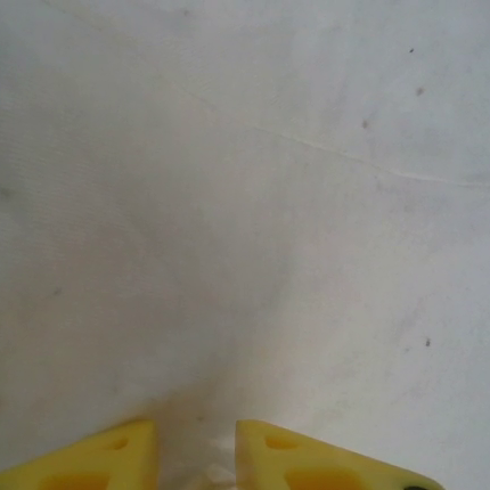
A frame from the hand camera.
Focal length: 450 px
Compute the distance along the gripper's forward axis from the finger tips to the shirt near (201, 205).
About 0.024 m.
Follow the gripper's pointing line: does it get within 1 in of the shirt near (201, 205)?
No.
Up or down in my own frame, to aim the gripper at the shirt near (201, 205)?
Up.
